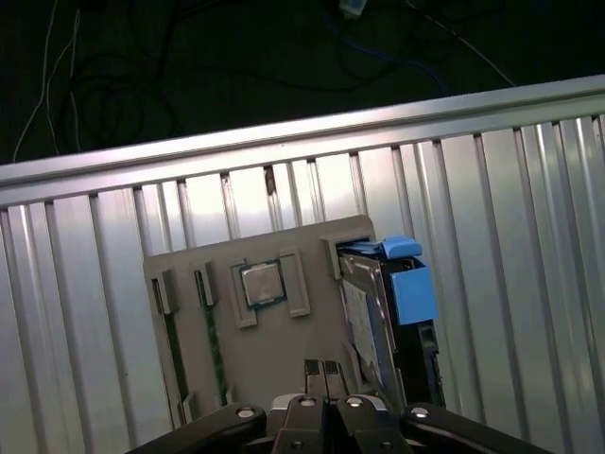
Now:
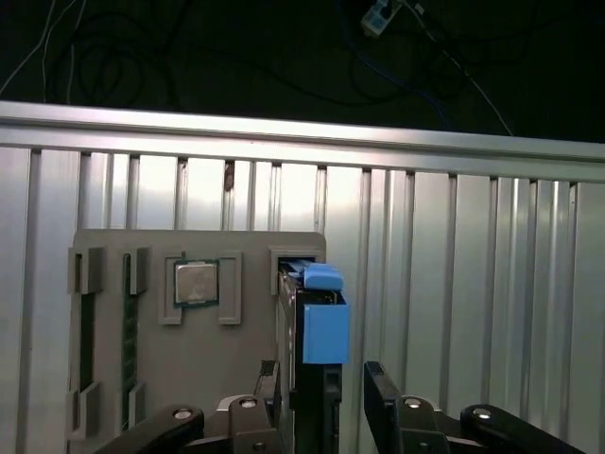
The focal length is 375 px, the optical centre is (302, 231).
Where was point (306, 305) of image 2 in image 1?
[392, 274]
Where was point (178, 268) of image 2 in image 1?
[244, 273]
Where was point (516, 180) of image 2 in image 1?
[538, 126]
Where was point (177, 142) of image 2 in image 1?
[214, 159]
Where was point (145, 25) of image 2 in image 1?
[133, 58]
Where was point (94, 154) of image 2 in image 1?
[144, 187]
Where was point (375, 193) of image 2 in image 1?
[408, 167]
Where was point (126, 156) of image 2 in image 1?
[173, 182]
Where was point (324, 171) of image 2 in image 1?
[356, 157]
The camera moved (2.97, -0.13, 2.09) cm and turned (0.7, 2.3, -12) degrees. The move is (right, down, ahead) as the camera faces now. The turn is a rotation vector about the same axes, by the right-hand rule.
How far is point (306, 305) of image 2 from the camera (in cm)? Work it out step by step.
Same point in image 1: (392, 274)
Lens distortion: small
With the camera's turn undone = (392, 274) rotated by (-0.7, -2.3, 12) degrees = (365, 294)
Parallax in x = 365 - 306 = 59 px
Pixels from centre = 365 - 302 = 63 px
Depth = (focal length * move right - pixels from centre * move ahead) / parallax = (375 * 2.97 - 63 * 2.09) / 59 = (1113.75 - 131.67) / 59 = 982.08 / 59 = 16.6 cm
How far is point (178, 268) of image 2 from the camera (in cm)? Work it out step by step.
Same point in image 1: (244, 273)
Lens distortion: small
With the camera's turn undone = (244, 273) rotated by (-0.7, -2.3, 12) degrees = (220, 263)
Parallax in x = 220 - 178 = 42 px
Pixels from centre = 220 - 302 = -82 px
Depth = (focal length * move right - pixels from centre * move ahead) / parallax = (375 * 2.97 - (-82) * 2.09) / 42 = (1113.75 - (-171.38)) / 42 = 1285.13 / 42 = 30.6 cm
